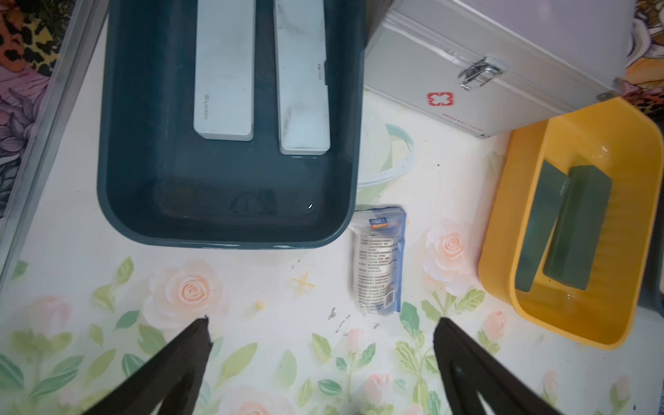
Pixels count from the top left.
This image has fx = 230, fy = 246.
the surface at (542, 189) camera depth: 381 mm.
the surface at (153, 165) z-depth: 276 mm.
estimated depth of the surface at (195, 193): 290 mm.
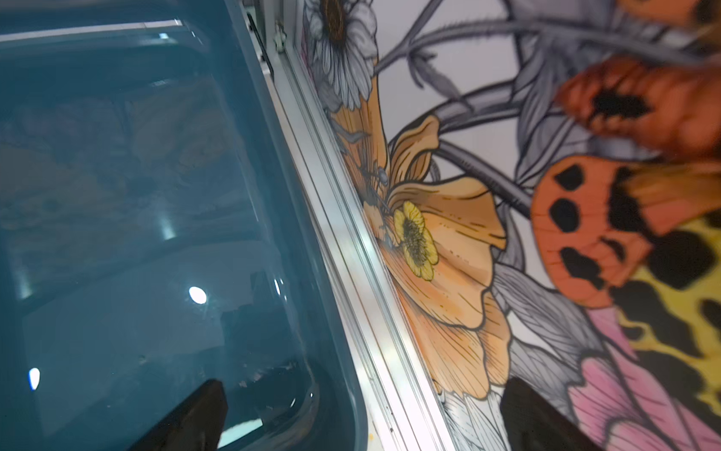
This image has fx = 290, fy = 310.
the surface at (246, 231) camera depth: 213 mm.
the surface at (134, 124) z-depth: 204 mm.
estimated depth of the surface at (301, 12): 257 mm.
